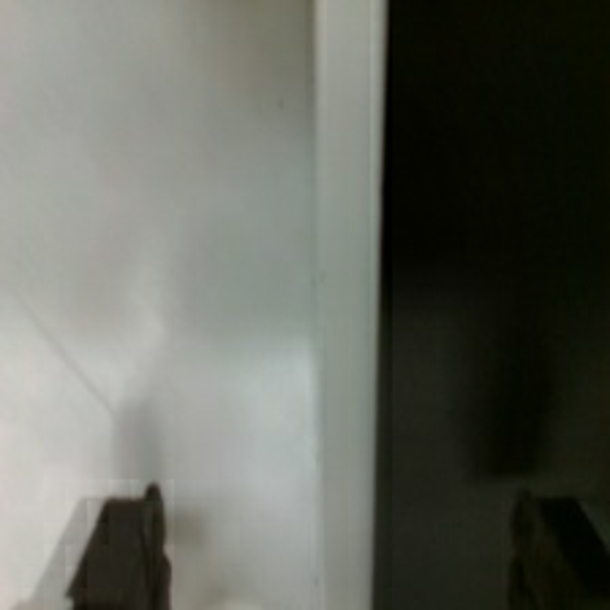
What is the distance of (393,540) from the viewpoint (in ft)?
0.310

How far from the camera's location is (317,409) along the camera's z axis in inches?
3.37

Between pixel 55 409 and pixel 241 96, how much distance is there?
0.169ft

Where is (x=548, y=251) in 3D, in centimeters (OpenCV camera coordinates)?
(4.4, -0.5, 8.0)

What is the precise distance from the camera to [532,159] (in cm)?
7.6

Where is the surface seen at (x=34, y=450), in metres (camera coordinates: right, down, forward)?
(-0.056, 0.017, 0.087)

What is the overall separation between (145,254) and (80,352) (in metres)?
0.018

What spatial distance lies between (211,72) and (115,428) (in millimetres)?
45

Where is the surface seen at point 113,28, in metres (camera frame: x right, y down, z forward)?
(-0.032, -0.025, 0.069)

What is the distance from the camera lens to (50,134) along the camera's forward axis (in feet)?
0.240

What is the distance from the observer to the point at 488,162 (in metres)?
0.076

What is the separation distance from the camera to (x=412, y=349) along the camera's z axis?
0.084 meters

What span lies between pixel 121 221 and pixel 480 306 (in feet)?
0.219

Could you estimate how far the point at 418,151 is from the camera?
7.5cm

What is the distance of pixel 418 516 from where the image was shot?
0.305 feet

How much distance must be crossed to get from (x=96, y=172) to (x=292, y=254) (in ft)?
0.114

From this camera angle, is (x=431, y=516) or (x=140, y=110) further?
(x=431, y=516)

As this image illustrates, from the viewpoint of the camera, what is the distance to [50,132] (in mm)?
73

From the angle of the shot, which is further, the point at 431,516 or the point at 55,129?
the point at 431,516

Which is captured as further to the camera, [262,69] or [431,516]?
[431,516]

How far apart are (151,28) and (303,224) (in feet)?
0.101
